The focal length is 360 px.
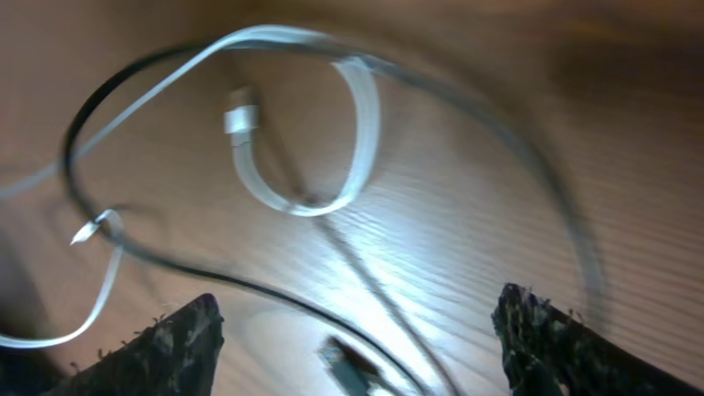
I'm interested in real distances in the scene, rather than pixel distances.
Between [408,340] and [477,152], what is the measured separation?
0.368 ft

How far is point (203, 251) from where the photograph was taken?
0.252 m

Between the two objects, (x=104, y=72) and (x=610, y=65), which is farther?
(x=104, y=72)

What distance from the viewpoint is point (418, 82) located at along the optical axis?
0.184 metres

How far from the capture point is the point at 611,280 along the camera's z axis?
16.6cm

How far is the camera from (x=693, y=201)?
15.2 centimetres

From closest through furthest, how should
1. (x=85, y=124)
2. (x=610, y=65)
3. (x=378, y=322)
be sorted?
(x=610, y=65) < (x=378, y=322) < (x=85, y=124)

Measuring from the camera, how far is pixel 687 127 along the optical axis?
149 millimetres

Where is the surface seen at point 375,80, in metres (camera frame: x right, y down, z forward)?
(0.012, -0.063, 0.191)

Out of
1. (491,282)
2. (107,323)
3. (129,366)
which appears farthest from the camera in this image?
(107,323)

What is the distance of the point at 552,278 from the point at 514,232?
2.8 cm

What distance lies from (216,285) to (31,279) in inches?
8.81

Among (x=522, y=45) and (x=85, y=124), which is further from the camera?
(x=85, y=124)

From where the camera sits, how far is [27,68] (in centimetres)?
29.1

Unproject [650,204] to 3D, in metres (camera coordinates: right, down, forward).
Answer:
(0.131, 0.003, 0.157)

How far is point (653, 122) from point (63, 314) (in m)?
0.451

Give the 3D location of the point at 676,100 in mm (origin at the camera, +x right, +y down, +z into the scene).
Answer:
(135, -41, 149)

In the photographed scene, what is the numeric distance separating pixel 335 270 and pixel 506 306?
0.139 metres

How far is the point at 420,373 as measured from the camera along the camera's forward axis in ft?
0.679

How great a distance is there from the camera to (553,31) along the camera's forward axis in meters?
0.160

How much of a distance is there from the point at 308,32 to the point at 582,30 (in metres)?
0.134

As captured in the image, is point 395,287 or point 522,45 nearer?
point 522,45

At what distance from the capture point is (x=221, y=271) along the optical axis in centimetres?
24.8
